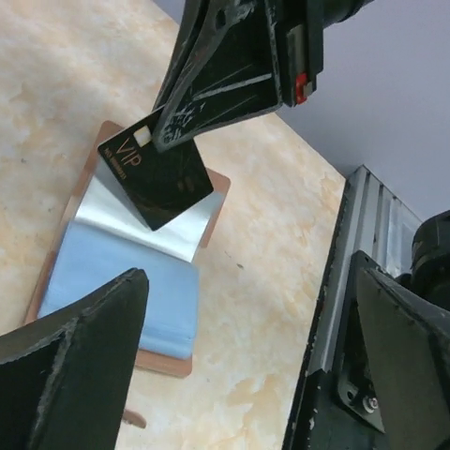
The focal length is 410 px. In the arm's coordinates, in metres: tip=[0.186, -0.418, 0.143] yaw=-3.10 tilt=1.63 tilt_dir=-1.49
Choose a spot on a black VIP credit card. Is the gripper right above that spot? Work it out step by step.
Black VIP credit card: at (165, 180)
Going straight down, the gripper lands at: (117, 395)
Gap right in the picture ≈ -0.019 m (measured in the arm's xy plane; from this camera angle, the point appears right of the landing spot)
Gap up in the picture ≈ 0.113 m
Picture right, in the arm's axes = (cos(yaw), sin(yaw)) = (cos(-3.10), sin(-3.10)) = (-0.999, -0.042)
Picture up, in the arm's axes = (-sin(yaw), cos(yaw)) = (0.042, -0.999)
Move = gap right × picture right + gap up × picture up = -0.019 × (-0.999, -0.042) + 0.113 × (0.042, -0.999) = (0.024, -0.112) m
New position = tip + move = (0.186, -0.418) + (0.024, -0.112) = (0.210, -0.530) m
Distance to move = √(0.024² + (-0.112)²) = 0.115 m
Lined up (within 0.02 m)? 0.115 ≥ 0.02, so no
